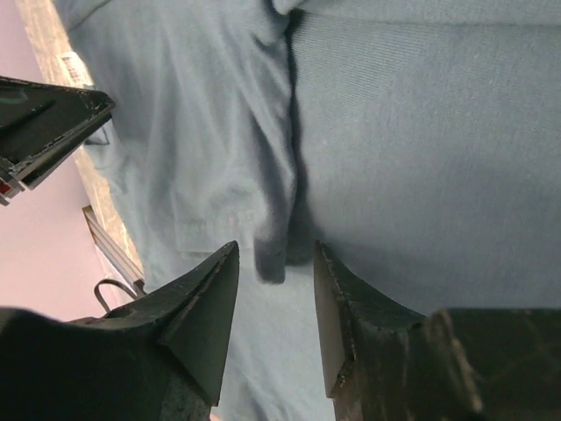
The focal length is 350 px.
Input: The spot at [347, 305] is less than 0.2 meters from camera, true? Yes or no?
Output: yes
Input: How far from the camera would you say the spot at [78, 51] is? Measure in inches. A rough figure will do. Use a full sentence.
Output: The estimated depth of the spot at [78, 51] from the camera is 11 inches.
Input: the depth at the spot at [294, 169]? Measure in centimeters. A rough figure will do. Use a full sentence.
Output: Looking through the camera, the spot at [294, 169] is about 14 centimeters away.
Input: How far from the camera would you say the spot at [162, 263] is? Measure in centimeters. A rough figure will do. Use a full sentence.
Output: The range from the camera to the spot at [162, 263] is 35 centimeters.
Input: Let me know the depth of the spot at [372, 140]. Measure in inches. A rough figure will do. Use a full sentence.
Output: The spot at [372, 140] has a depth from the camera of 4 inches.
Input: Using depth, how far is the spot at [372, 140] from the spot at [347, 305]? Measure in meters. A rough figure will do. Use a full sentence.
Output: The straight-line distance between the spot at [372, 140] and the spot at [347, 305] is 0.06 meters.
